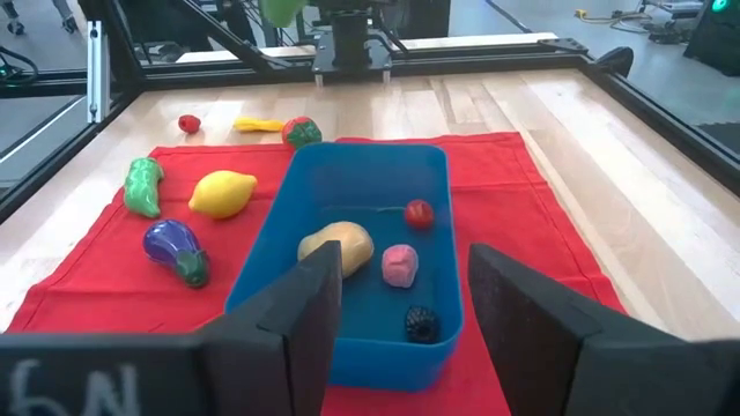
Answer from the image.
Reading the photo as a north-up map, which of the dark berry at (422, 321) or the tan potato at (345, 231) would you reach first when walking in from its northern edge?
The tan potato.

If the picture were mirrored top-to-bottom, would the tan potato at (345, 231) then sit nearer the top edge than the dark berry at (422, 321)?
No.

